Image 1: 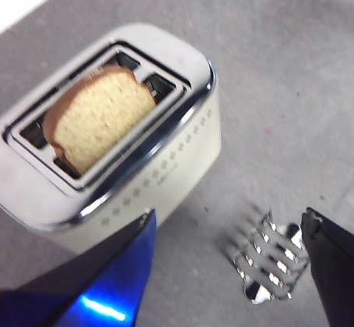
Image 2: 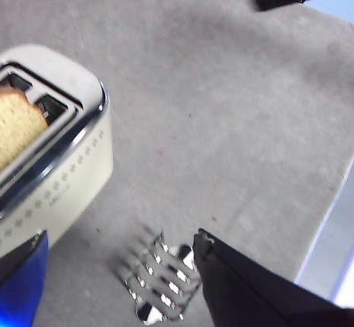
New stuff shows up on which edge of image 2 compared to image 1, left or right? right
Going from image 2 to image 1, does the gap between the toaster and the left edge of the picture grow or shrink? grow
